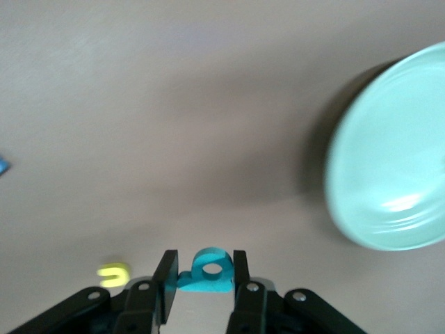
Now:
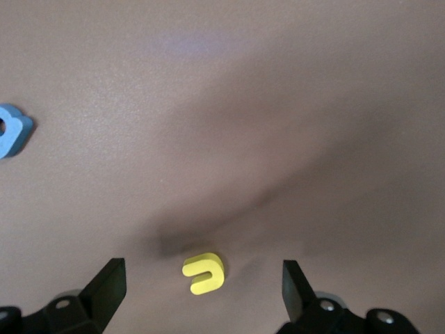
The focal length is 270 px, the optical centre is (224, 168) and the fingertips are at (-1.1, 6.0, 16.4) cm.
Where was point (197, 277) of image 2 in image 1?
[107, 277]
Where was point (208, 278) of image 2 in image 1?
[115, 278]
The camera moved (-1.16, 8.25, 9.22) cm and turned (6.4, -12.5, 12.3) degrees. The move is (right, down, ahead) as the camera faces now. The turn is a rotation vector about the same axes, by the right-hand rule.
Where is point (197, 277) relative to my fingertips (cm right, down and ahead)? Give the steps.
Same point in image 1: (107, 277)
Lens distortion: small
Corrected for the turn = (107, 277) rotated by (-6.4, 12.5, -12.3) degrees = (195, 323)
Parallax in y = 323 - 277 = 46 px
Pixels from centre = 323 - 168 = 155 px
Depth = (focal length · move down - pixels from centre · move ahead) / parallax = (270 · 8.25 - 155 · 9.22) / 46 = (2227.5 - 1429.1) / 46 = 798.4 / 46 = 17.4 cm
Right of the camera = (x - centre x) · depth / focal length = (197 - 224) · 17.4 / 270 = -1.7 cm
Down from the camera = (y - centre y) · depth / focal length = (277 - 168) · 17.4 / 270 = 7.0 cm
Offset = (right, down, depth) - fingertips = (-1.7, 7.0, 17.4) - (-1.1, 6.0, 16.4) = (-0.6, 1.0, 1.0) cm
Would the fingertips close on that exact spot? maybe
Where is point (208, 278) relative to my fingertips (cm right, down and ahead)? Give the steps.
Same point in image 1: (115, 278)
Lens distortion: small
Corrected for the turn = (115, 278) rotated by (-6.4, 12.5, -12.3) degrees = (203, 323)
Parallax in y = 323 - 278 = 45 px
Pixels from centre = 323 - 168 = 155 px
Depth = (focal length · move down - pixels from centre · move ahead) / parallax = (270 · 8.25 - 155 · 9.22) / 45 = (2227.5 - 1429.1) / 45 = 798.4 / 45 = 17.7 cm
Right of the camera = (x - centre x) · depth / focal length = (208 - 224) · 17.7 / 270 = -1.0 cm
Down from the camera = (y - centre y) · depth / focal length = (278 - 168) · 17.7 / 270 = 7.2 cm
Offset = (right, down, depth) - fingertips = (-1.0, 7.2, 17.7) - (-1.1, 6.0, 16.4) = (0.1, 1.2, 1.3) cm
Would the fingertips close on that exact spot? maybe
